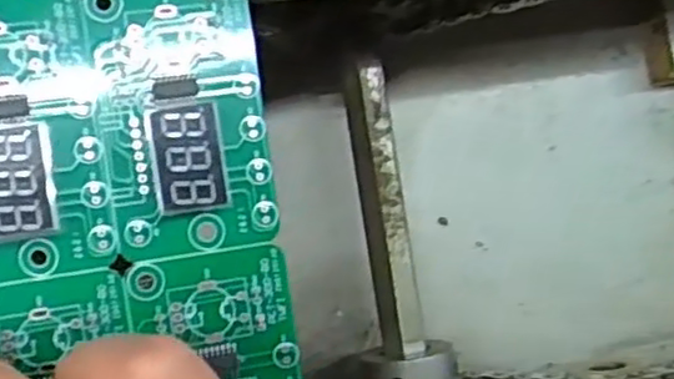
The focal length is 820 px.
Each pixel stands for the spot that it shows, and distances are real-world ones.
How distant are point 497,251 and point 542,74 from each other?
0.072m

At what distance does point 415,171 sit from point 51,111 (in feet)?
0.541

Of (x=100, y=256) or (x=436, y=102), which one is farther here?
(x=436, y=102)

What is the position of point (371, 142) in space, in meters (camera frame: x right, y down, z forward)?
(0.011, -0.015, 0.266)

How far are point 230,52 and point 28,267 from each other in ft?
0.214

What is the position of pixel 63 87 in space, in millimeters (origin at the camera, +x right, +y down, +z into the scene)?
(-60, -22, 176)

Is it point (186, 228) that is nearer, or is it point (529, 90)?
point (186, 228)

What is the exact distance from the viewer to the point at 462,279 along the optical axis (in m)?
0.311

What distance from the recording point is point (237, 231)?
18.4 centimetres

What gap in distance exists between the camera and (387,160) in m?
0.266

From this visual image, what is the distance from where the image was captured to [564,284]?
1.062ft

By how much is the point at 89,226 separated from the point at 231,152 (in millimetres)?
36

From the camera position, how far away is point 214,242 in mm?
183

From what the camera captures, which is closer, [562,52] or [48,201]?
[48,201]

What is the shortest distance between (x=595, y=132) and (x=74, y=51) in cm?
22.2

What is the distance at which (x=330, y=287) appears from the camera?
30.0cm

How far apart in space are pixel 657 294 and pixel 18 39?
26.1cm

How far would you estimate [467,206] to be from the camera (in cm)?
31.5

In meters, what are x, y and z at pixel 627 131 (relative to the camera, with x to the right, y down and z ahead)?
(0.116, -0.023, 0.335)

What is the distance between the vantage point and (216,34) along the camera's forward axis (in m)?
0.184

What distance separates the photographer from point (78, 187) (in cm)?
17.6
